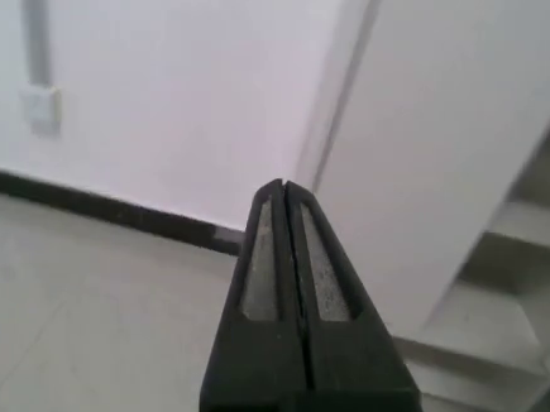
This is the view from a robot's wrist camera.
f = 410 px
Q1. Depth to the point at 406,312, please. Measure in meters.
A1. 0.74 meters

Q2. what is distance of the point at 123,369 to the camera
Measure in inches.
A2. 29 inches

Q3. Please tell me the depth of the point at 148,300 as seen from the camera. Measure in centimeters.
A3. 86 centimeters

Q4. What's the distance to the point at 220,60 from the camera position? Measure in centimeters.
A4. 83 centimeters

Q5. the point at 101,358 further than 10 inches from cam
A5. yep

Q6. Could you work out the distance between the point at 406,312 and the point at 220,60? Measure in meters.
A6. 0.61 meters

